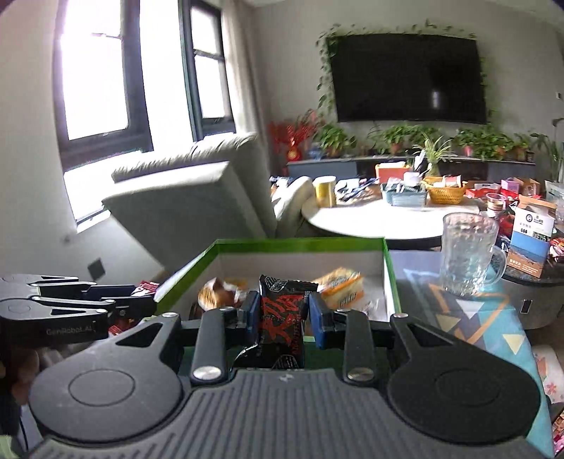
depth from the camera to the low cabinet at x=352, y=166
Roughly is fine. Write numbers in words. two hundred thirty-seven centimetres
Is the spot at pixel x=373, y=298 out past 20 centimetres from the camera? yes
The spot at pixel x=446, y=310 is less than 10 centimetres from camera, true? no
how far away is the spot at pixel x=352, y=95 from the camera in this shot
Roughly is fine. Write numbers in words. two hundred twenty-five centimetres
